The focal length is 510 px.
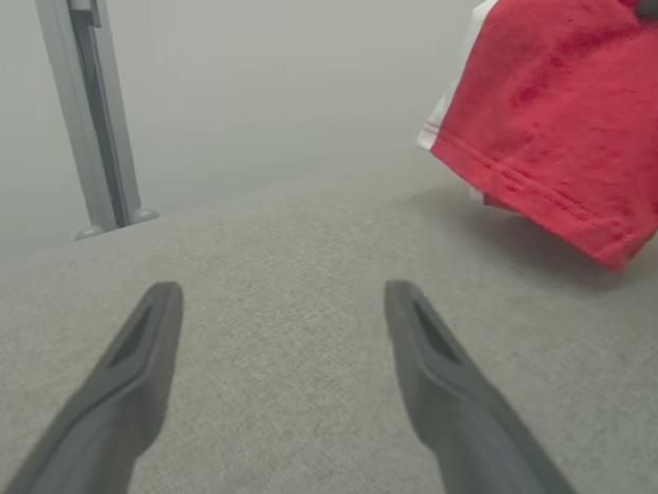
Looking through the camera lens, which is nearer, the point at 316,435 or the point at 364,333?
the point at 316,435

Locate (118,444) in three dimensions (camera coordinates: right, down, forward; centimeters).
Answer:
(-2.7, 2.6, 6.4)

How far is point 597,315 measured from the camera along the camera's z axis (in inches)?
9.56

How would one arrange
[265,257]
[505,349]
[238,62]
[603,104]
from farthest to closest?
1. [238,62]
2. [265,257]
3. [603,104]
4. [505,349]

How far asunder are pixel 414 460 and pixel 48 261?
252 mm

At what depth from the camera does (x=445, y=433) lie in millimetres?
78

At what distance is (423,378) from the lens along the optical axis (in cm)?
8.3

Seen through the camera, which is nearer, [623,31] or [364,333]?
[364,333]

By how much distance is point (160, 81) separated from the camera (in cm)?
61.1

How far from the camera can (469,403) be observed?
0.246 feet

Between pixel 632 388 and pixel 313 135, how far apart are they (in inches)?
24.93

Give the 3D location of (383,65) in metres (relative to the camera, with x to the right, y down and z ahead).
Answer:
(0.085, -0.280, 0.799)

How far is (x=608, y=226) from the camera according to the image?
0.240m

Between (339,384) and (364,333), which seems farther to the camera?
(364,333)

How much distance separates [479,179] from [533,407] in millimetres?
135

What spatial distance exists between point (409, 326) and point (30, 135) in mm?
584

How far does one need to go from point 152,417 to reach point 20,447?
13.6 cm

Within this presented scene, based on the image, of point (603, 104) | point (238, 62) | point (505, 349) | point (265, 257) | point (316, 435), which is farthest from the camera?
point (238, 62)

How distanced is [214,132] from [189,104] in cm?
5.1

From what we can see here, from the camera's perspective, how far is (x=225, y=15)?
0.623 meters

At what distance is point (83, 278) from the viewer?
0.281 meters

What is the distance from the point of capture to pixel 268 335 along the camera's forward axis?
0.742 feet

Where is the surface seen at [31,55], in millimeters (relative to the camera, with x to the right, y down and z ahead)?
(-313, -203, 514)
